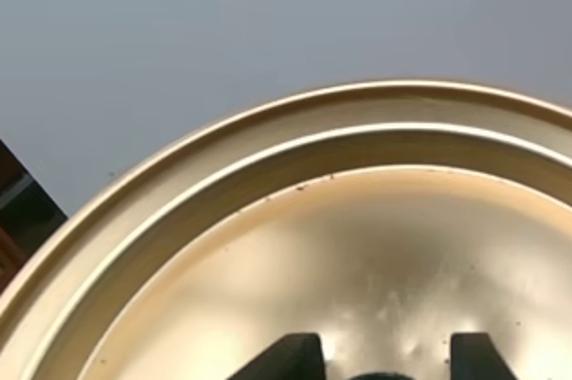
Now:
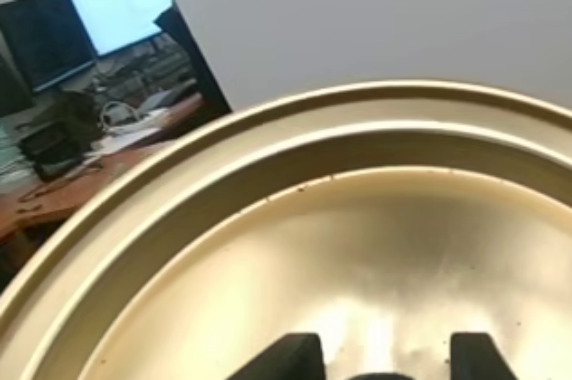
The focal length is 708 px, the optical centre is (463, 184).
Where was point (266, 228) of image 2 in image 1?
moved
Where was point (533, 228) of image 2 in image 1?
moved
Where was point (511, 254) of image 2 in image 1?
moved
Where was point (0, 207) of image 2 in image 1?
out of view
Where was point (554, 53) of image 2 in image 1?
out of view
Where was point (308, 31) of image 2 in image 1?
out of view
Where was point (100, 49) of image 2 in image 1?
out of view
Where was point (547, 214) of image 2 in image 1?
moved
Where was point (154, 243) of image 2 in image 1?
moved
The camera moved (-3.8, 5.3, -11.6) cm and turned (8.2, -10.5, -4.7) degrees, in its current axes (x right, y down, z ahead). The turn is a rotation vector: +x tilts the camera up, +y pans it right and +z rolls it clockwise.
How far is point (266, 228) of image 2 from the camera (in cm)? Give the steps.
Same point in image 1: it moved, so can't triangulate
Depth by eye ≈ 16.0 cm
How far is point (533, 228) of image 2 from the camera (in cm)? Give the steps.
Same point in image 1: it moved, so can't triangulate
Depth by eye ≈ 15.7 cm
